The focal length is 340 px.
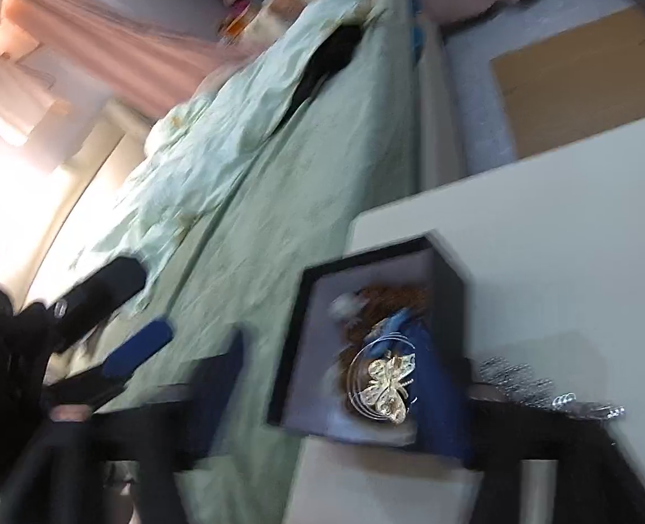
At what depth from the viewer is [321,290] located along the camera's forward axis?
0.25 meters

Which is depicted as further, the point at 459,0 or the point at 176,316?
the point at 459,0

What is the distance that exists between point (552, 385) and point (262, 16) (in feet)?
6.28

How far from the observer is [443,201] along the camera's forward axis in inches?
10.55

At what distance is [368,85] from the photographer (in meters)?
0.52

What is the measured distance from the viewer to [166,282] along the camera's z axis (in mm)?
719

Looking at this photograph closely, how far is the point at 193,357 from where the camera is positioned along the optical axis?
0.44 metres

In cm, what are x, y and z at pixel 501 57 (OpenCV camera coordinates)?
(66.1, -74.7, 96.9)

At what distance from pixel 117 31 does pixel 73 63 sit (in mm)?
539

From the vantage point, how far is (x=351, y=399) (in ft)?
0.70

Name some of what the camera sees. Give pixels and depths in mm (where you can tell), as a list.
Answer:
- silver chain [543, 385]
- gold brooch [388, 382]: 191 mm
- box [371, 341]: 220 mm

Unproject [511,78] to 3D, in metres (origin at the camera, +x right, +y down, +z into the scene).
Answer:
(0.627, -0.597, 0.885)

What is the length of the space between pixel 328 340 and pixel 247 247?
27.8 cm

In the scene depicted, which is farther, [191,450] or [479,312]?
[479,312]

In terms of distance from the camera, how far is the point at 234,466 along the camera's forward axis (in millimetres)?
280

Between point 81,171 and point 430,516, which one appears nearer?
point 430,516

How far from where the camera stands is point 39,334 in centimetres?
8.9

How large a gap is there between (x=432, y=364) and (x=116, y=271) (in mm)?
118
